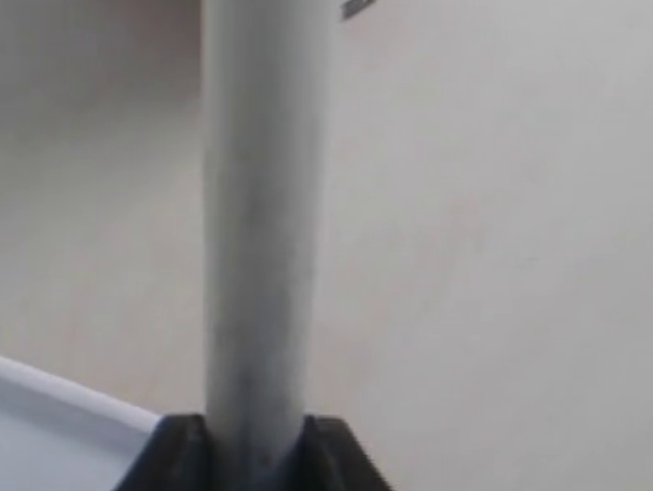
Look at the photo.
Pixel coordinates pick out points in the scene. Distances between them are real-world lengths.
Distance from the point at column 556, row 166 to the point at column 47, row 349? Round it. roughly 19 cm
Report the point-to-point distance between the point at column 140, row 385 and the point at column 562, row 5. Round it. Estimated: 20 cm.
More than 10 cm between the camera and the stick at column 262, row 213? no
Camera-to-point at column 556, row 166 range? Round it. It's about 30 cm away.
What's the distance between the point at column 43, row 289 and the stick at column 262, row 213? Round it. 20 cm or so.
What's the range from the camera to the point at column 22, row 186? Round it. About 26 cm from the camera.
